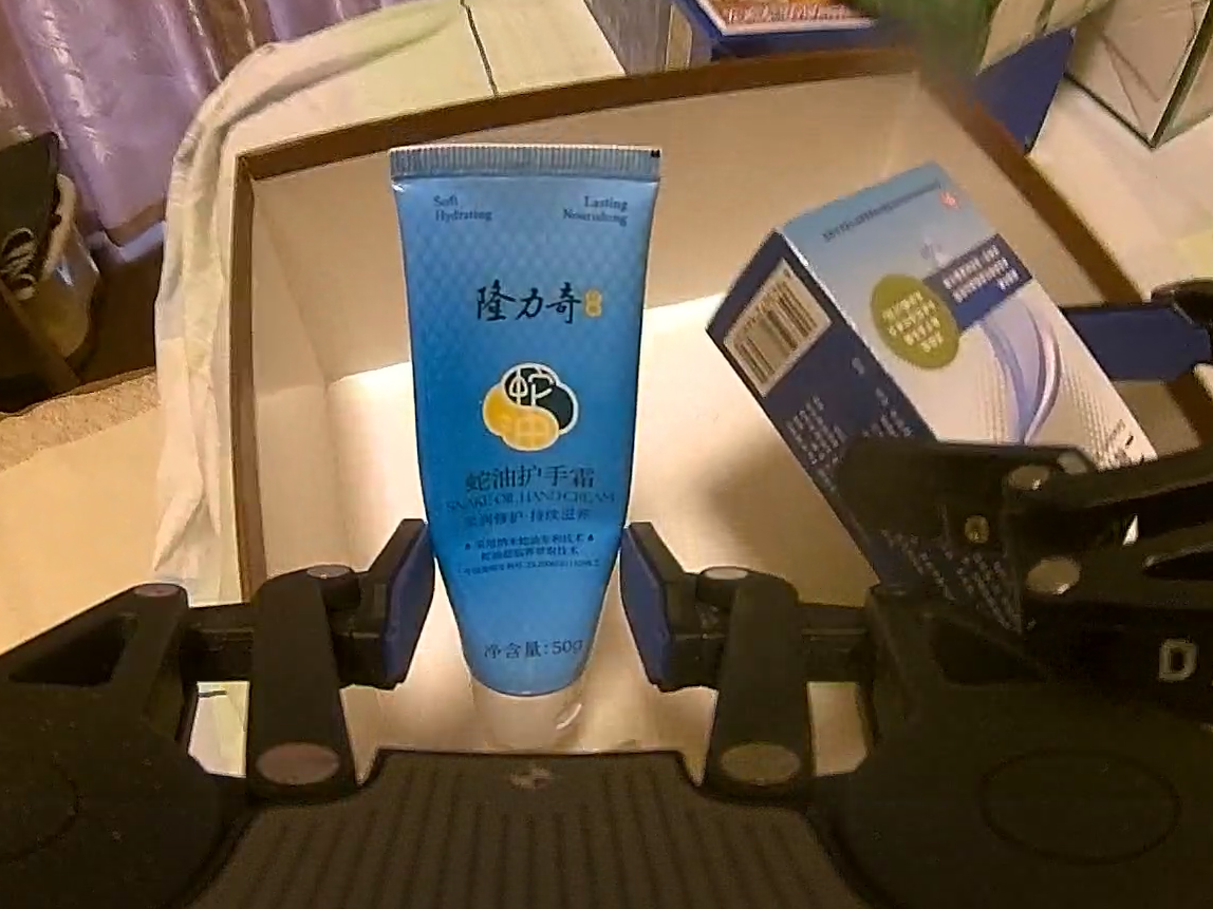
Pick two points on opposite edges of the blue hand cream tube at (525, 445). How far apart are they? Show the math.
Real size ≈ 3.9 cm
Opposite edges: (418, 444), (632, 447)
Apparent size = √((632 − 418)² + (447 − 444)²) = 214 px
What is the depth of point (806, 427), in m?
0.158
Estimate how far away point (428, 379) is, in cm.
13.6
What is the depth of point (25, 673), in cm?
6.7
